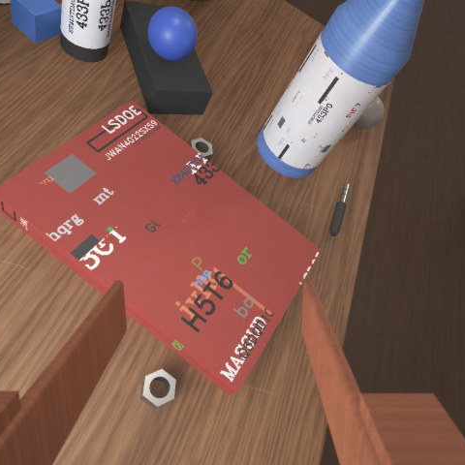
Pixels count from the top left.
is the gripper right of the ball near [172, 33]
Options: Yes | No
Yes

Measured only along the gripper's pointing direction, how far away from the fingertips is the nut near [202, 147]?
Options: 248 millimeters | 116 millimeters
248 millimeters

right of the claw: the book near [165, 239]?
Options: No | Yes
No

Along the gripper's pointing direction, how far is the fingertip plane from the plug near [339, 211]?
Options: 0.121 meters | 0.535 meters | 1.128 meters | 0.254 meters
0.254 meters

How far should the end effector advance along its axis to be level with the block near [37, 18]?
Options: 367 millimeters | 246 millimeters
246 millimeters

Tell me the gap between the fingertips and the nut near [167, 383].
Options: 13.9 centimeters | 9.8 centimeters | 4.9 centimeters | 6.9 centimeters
13.9 centimeters

